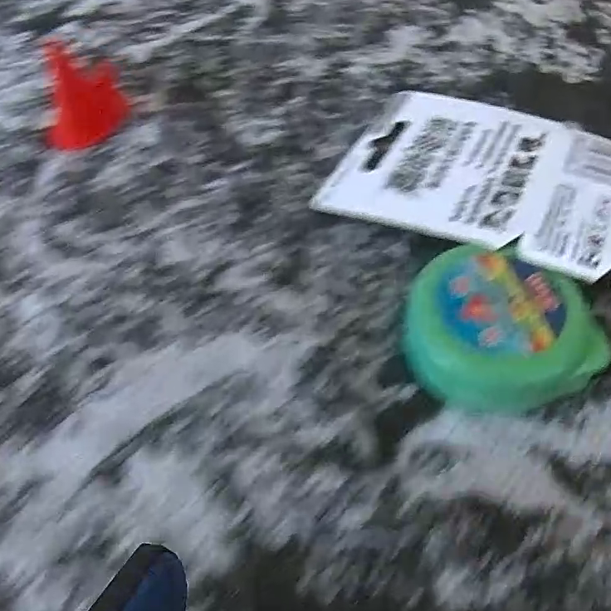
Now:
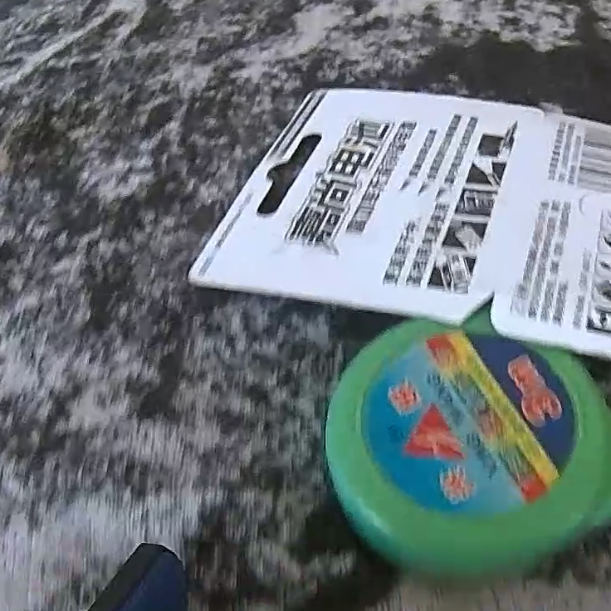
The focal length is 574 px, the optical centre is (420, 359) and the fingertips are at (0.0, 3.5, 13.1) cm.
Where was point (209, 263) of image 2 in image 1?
[326, 197]
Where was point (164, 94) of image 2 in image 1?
[289, 76]
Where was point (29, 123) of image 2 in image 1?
[180, 79]
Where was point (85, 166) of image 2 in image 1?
[230, 118]
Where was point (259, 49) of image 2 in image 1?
[360, 53]
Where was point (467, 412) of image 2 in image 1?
[499, 299]
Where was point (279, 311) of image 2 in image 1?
[375, 233]
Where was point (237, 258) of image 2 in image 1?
[347, 196]
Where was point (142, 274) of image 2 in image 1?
[276, 197]
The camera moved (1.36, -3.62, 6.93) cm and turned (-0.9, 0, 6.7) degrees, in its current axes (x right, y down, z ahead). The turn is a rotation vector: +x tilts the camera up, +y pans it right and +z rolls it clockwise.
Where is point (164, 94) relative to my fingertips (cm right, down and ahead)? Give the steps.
In image 1: (289, 76)
Lens distortion: too large to triangulate
Depth by eye ≈ 17.9 cm
Right of the camera ≈ -9.3 cm
Down from the camera ≈ -9.7 cm
From the fingertips = (right, down, depth) − fingertips = (-9.3, -9.7, 17.9) − (0.0, 3.5, 13.1) = (-9.3, -13.2, 4.8) cm
Is that point where the fingertips would close? no
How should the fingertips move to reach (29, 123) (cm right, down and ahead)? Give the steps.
In image 1: (180, 79)
Lens distortion: too large to triangulate
Depth by eye ≈ 17.0 cm
Right of the camera ≈ -15.1 cm
Down from the camera ≈ -9.1 cm
From the fingertips = (right, down, depth) − fingertips = (-15.1, -9.1, 17.0) − (0.0, 3.5, 13.1) = (-15.1, -12.6, 3.9) cm
Is that point where the fingertips would close? no
